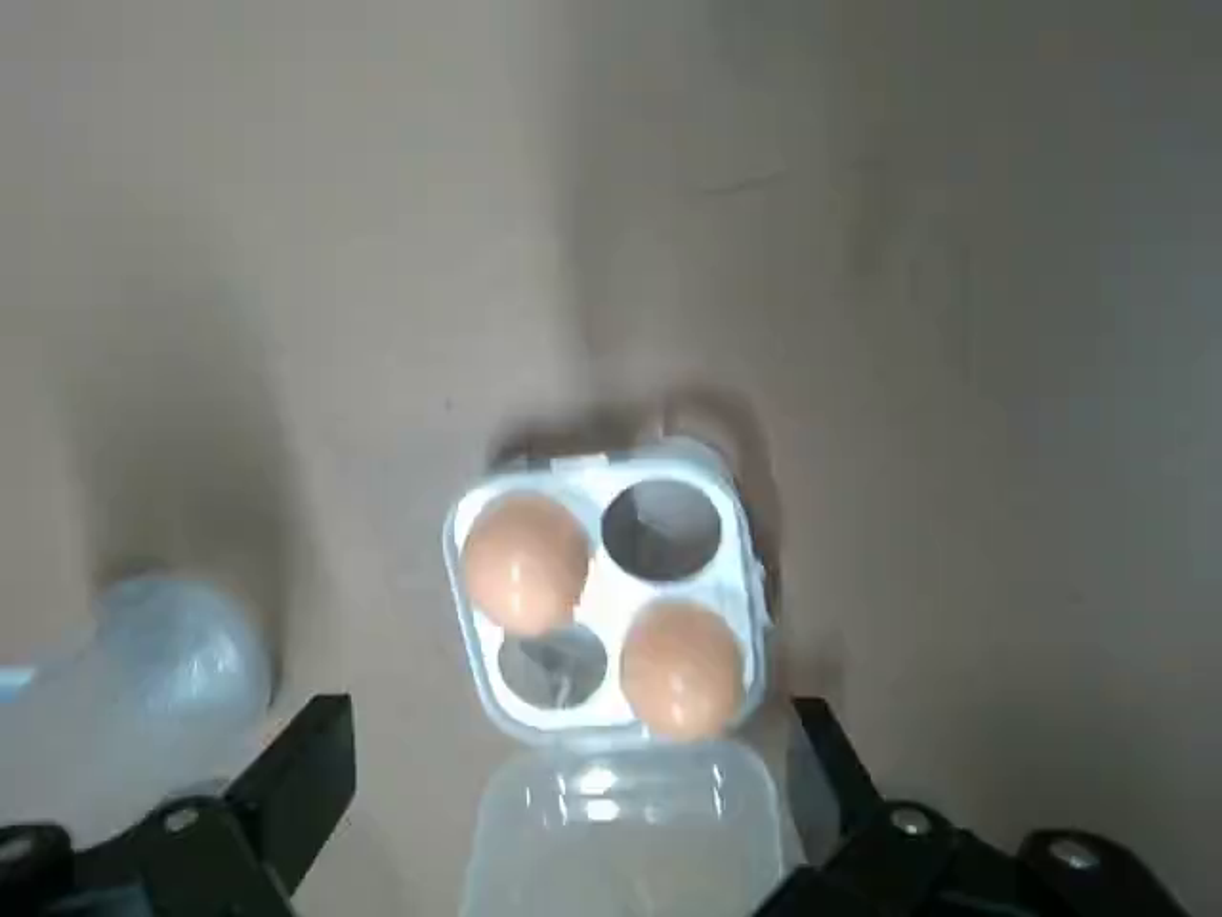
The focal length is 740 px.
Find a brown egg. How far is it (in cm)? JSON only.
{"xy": [680, 667], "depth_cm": 23.9}
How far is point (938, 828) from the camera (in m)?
0.094
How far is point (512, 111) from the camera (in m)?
0.241
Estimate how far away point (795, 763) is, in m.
0.130
